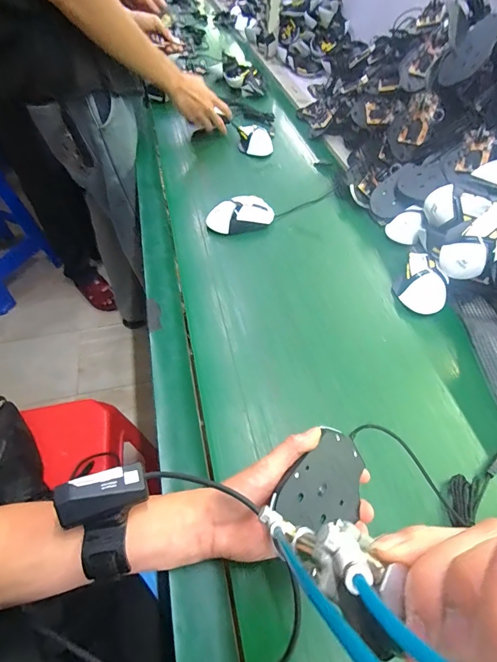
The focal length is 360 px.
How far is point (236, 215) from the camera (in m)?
0.622
